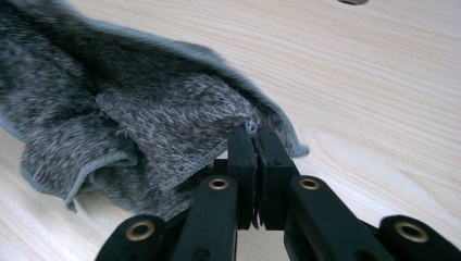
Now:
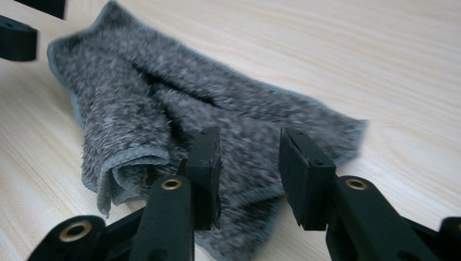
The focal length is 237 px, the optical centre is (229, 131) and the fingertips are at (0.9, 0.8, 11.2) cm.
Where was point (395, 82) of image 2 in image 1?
[326, 92]
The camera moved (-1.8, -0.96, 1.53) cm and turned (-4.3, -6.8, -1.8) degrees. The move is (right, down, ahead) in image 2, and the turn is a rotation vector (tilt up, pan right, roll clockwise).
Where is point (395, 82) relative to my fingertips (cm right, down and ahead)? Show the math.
Match in image 1: (326, 92)
Lens distortion: small
Corrected for the turn = (326, 92) rotated by (4.3, 6.8, 1.8) degrees = (364, 74)
Parallax in x = 364 - 395 = -31 px
Pixels from centre = 364 - 229 = 135 px
Depth = (focal length * move right - pixels from centre * move ahead) / parallax = (237 * (-1.8) - 135 * 1.53) / (-31) = (-426.6 - 206.55) / (-31) = -633.15 / (-31) = 20.4 cm
Right of the camera ≈ 14.4 cm
Down from the camera ≈ -4.3 cm
From the fingertips = (right, down, depth) - fingertips = (14.4, -4.3, 20.4) - (0.9, 0.8, 11.2) = (13.5, -5.1, 9.2) cm
Would the fingertips close on that exact spot? no
